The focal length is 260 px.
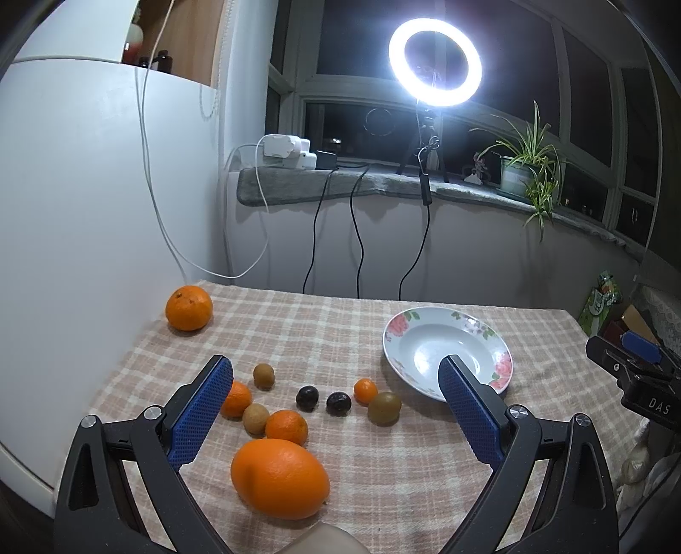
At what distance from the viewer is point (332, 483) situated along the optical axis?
0.568 ft

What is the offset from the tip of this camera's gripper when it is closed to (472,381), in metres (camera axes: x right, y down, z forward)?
(0.051, 0.001, -0.048)

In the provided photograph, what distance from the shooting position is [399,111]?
3.467 feet

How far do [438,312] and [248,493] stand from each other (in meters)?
0.333

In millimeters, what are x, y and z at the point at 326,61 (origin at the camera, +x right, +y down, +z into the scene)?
(-44, -1061, 919)

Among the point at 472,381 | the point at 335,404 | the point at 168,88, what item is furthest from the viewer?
the point at 168,88

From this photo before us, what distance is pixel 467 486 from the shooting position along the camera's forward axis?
6.32 inches

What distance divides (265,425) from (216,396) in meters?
0.141

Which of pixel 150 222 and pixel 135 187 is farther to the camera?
pixel 150 222

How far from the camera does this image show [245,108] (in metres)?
0.543

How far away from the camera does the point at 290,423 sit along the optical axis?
0.642 ft

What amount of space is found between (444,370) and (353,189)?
0.467m

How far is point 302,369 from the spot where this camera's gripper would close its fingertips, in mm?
182

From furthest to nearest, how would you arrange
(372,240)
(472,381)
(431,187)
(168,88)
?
(372,240), (431,187), (168,88), (472,381)

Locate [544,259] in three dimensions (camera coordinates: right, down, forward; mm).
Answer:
(585, -66, 562)

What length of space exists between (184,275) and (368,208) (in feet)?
1.305

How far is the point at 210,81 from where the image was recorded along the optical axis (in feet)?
1.278

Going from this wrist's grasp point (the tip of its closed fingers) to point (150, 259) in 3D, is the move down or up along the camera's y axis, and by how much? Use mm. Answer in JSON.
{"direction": "up", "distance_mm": 71}

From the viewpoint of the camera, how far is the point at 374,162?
1220mm

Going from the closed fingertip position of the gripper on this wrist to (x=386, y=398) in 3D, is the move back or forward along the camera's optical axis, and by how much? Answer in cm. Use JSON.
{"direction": "forward", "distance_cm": 10.2}

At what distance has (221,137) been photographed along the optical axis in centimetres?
47.1

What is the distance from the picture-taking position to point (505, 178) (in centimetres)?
56.8

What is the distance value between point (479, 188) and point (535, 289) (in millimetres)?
337

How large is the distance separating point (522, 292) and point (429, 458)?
62.9 centimetres

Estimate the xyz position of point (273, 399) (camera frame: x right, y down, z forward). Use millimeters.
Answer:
(-67, 124, 255)

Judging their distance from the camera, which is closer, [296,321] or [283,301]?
[296,321]

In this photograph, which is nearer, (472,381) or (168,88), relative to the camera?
(472,381)
